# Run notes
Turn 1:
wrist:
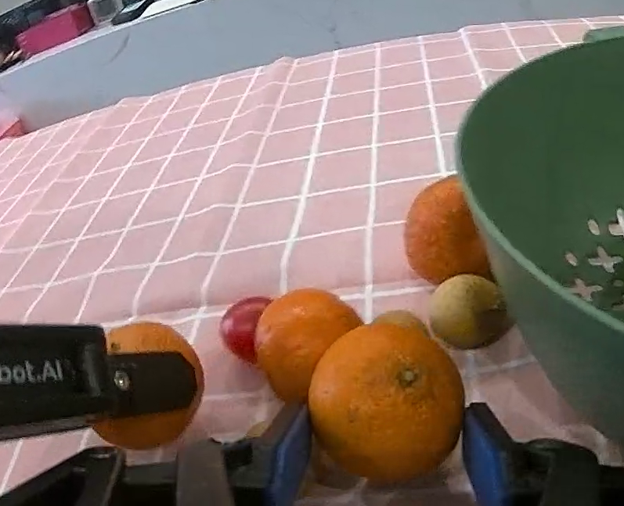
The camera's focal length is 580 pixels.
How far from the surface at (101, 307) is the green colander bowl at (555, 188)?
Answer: 0.226m
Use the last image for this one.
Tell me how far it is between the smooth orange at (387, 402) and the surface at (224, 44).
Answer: 1.724m
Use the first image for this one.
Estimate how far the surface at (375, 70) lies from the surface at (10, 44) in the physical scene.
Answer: 2.161m
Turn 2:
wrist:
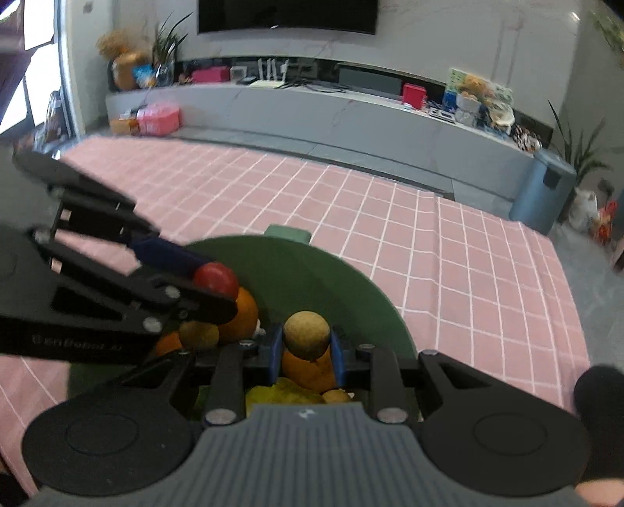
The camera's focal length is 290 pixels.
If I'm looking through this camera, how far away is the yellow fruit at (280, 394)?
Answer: 0.147m
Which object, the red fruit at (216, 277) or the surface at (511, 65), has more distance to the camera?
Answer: the surface at (511, 65)
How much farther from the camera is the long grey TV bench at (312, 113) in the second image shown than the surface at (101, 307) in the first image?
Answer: 1.223m
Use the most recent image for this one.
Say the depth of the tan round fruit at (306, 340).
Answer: 0.138m
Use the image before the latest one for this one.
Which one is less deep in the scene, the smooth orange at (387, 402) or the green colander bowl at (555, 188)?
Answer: the smooth orange
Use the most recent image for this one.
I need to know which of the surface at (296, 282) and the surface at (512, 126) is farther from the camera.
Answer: the surface at (512, 126)
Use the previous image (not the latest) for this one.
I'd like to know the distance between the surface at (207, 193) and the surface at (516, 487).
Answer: 0.297m
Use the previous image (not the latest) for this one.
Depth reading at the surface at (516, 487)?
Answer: 0.092m
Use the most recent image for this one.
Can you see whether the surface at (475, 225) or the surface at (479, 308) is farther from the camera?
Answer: the surface at (475, 225)
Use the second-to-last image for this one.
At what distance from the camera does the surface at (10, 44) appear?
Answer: 2.046m
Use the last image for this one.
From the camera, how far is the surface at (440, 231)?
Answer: 0.364m
